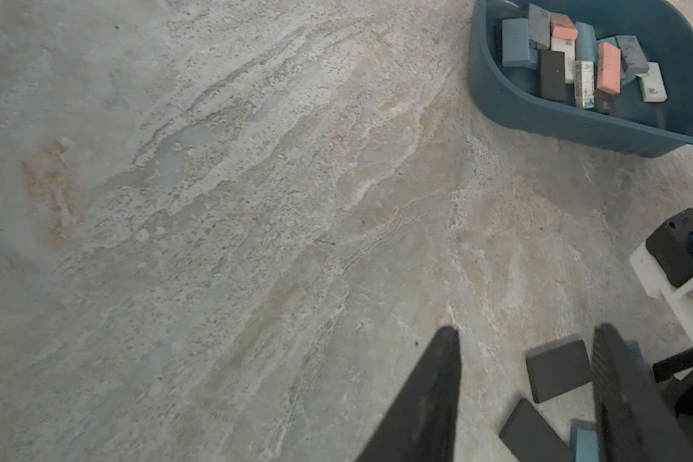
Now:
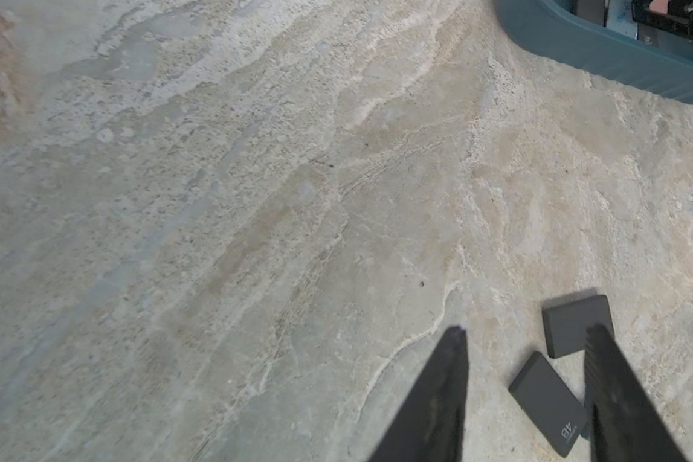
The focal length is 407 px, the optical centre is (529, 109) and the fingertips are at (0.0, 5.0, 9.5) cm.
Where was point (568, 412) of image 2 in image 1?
[554, 454]
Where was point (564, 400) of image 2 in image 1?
[551, 441]
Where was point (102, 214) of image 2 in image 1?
[140, 304]
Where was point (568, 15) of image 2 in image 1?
[528, 96]
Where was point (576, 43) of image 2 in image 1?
[539, 117]
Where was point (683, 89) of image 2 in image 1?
[639, 147]
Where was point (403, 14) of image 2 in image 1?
[391, 104]
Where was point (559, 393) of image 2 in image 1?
[546, 435]
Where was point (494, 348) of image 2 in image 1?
[484, 398]
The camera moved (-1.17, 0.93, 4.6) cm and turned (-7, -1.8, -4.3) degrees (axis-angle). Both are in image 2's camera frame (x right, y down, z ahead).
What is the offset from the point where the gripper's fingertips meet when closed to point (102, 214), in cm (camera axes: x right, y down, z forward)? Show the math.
Match in image 1: (140, 304)
Lens distortion: small
Corrected for the turn = (140, 304) rotated by (7, 1.8, 4.3) degrees = (169, 215)
Shift in x = 169 - 102 = 67 px
Pixels from centre = 169 - 529 = -360 px
Depth = (focal length × move right - pixels from centre × move ahead) / shift = (407 × (-1.17) - (-360) × 4.6) / 67 = (-476.19 - (-1656)) / 67 = 1179.81 / 67 = 17.6 cm
Right of the camera ≈ -18.5 cm
Down from the camera ≈ 4.2 cm
Offset = (right, down, depth) - fingertips = (-18.5, 4.2, 17.6) - (0.0, 5.0, 9.5) = (-18.5, -0.8, 8.1) cm
Between the fingers? no
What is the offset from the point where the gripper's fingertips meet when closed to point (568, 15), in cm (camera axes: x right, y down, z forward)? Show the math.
Match in image 1: (528, 96)
Lens distortion: small, but non-square pixels can throw off triangulation
Estimated depth ≈ 24.5 cm
Right of the camera ≈ 2.3 cm
Down from the camera ≈ -5.3 cm
Offset = (right, down, depth) - fingertips = (2.3, -5.3, 24.5) - (0.0, 5.0, 9.5) = (2.3, -10.3, 15.0) cm
Between the fingers? no
